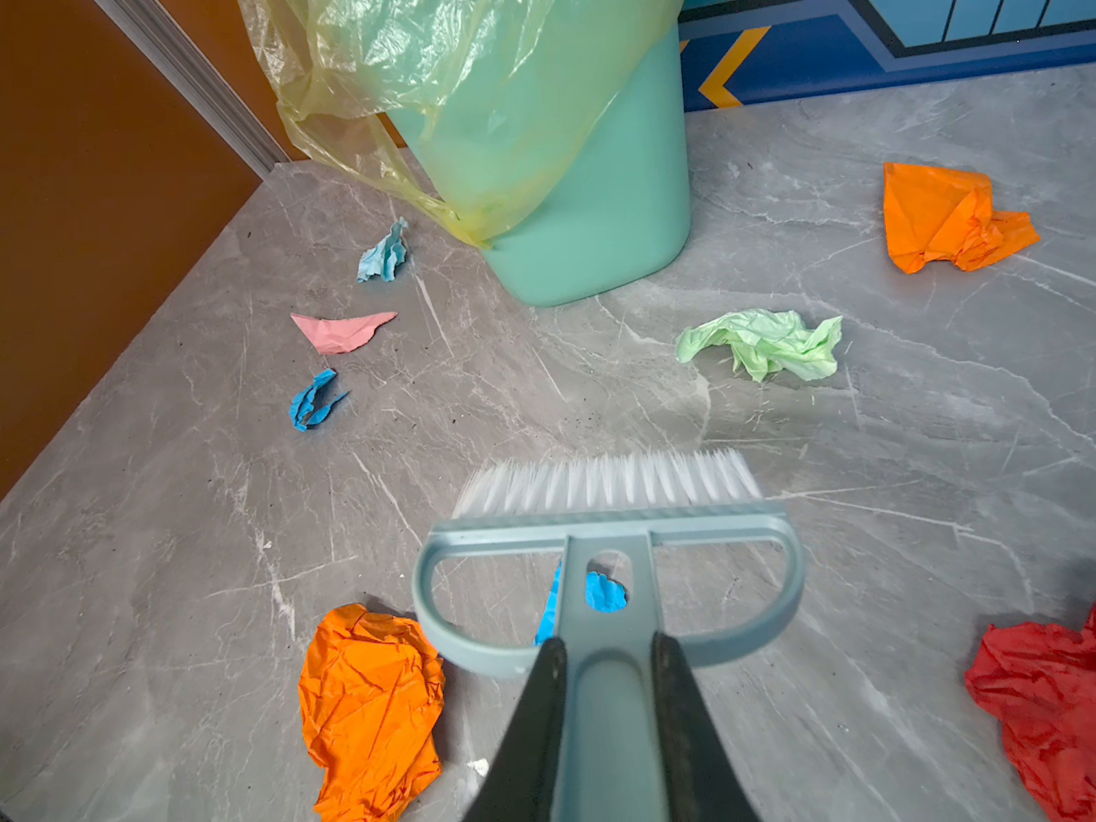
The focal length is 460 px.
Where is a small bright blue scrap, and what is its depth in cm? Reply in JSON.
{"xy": [304, 401], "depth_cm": 42.8}
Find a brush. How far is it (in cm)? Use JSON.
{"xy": [607, 540], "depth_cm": 11.4}
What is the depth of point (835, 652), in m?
0.244
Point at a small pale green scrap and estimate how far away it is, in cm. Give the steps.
Location: (765, 341)
Edge pixels: (677, 339), (833, 350)
Span in pixels = sqrt((833 - 677)^2 + (350 - 339)^2) = 156 px
Real span: about 9.8 cm
Depth = focal length * real span / span in pixels = 460 * 9.8 / 156 = 28.9 cm
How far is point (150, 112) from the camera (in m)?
0.628
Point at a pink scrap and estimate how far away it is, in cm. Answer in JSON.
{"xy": [341, 331], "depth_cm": 48.5}
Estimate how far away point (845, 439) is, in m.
0.296
